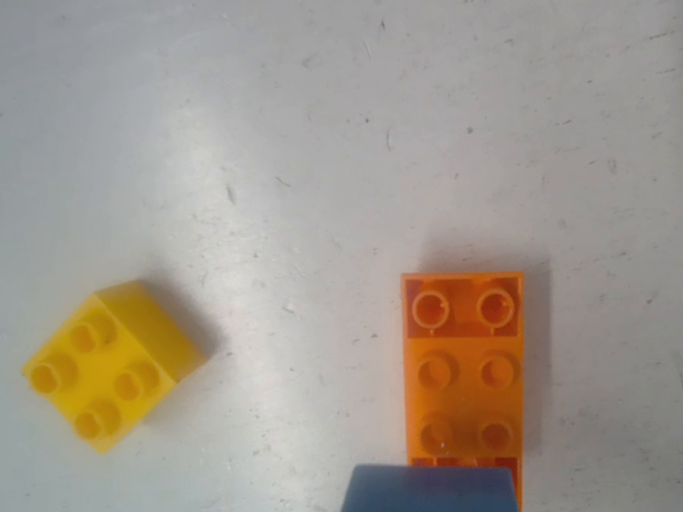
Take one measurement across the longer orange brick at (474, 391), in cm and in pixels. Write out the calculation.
Real size ≈ 3.1 cm
Opposite edges: (404, 391), (524, 391)
Size in the image = 524 - 404 = 120 px
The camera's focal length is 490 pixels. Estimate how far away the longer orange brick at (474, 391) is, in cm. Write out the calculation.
Depth = focal length · real size / size in the image = 490 · 3.1 / 120 = 12.7 cm
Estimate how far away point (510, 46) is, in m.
0.134
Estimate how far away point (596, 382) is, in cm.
14.6
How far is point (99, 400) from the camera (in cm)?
13.5
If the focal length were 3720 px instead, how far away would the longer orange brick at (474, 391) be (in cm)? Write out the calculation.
Depth = focal length · real size / size in the image = 3720 · 3.1 / 120 = 96.1 cm
